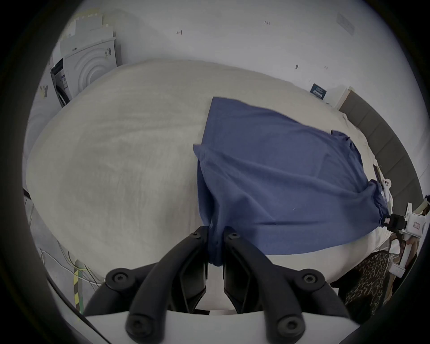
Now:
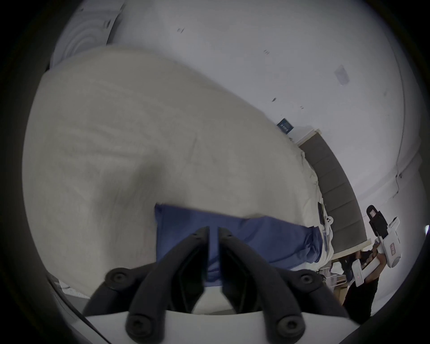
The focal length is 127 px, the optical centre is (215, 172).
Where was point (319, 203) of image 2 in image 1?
[374, 166]
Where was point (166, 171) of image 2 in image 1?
[201, 132]
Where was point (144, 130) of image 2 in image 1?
[173, 107]
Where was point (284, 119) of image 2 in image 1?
[314, 85]
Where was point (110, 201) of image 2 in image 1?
[141, 166]
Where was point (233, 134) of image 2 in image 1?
[265, 99]
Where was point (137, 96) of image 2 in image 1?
[160, 88]
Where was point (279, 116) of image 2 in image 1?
[308, 82]
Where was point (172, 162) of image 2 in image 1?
[206, 124]
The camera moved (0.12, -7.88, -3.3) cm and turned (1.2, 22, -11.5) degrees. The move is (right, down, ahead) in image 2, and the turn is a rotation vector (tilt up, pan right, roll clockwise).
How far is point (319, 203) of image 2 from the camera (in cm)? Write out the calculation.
In image 1: (374, 166)
Lens distortion: too large to triangulate
Estimated depth ≈ 70.2 cm
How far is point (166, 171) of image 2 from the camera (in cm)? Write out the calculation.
In image 1: (201, 132)
Lens distortion: small
With the camera's turn undone = (201, 132) rotated by (-1.2, -22, 11.5) degrees = (157, 123)
Parallax in y = 123 - 171 = -48 px
Pixels from centre = 123 - 172 = -49 px
Depth = (focal length * move down - pixels from centre * move ahead) / parallax = (127 * (-7.88) - (-49) * (-3.3)) / (-48) = (-1000.76 - 161.7) / (-48) = -1162.46 / (-48) = 24.2 cm
